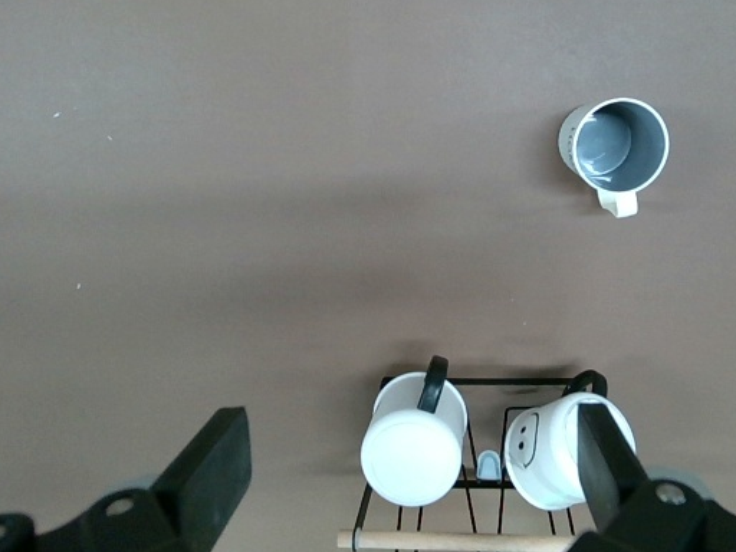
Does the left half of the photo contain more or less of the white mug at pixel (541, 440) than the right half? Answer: less
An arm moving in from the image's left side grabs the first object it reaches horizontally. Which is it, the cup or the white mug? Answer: the cup
